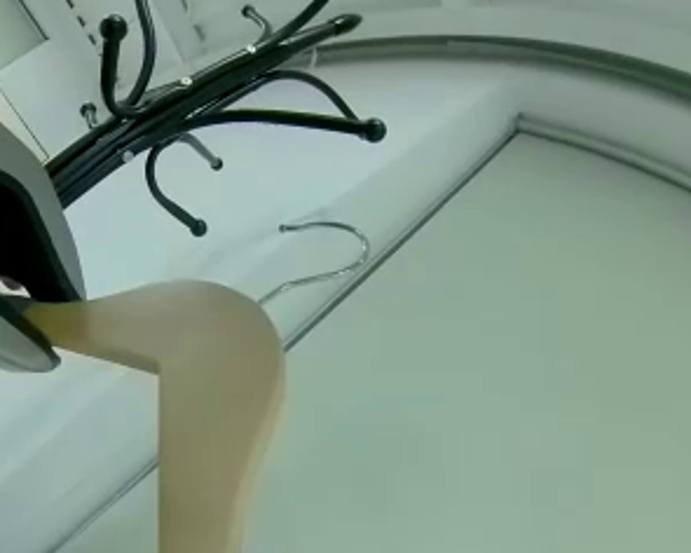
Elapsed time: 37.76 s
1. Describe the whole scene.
A gripper at the left edge holds a light wooden hanger with a silver metal hook. Above it is a black rack with curved, ball-tipped hooks, and the background is pale white and greenish surfaces. The view looks tilted and strongly curved, as if through a wide-angle lens.
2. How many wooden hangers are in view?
There is one wooden hanger.
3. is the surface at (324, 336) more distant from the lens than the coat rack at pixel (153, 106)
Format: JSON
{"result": true}
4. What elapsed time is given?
The elapsed time is 37.76 s.
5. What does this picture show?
It shows a gripper holding a wooden hanger with a metal hook, near a black rack with curved hooks.
